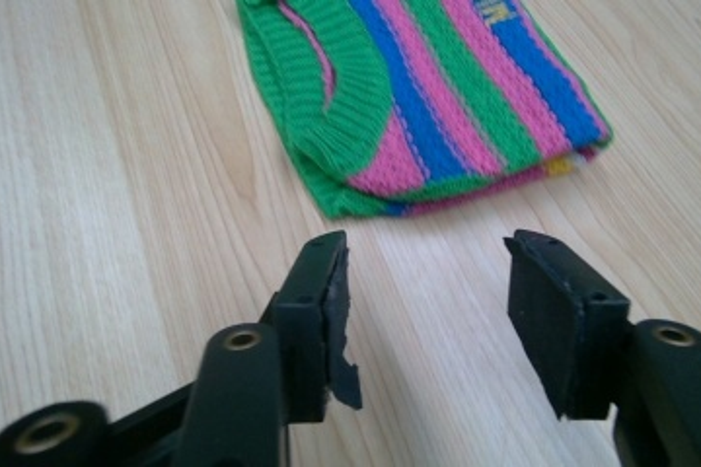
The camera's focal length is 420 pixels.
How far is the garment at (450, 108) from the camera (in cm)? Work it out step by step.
True size ~ 13.6 cm
Edge pixels: (269, 108), (596, 108)
Apparent size = 596 - 269 = 327 px
Depth = focal length * true size / apparent size = 420 * 13.6 / 327 = 17.5 cm
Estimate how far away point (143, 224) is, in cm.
14.9
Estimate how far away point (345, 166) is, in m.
0.160
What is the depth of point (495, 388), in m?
0.149
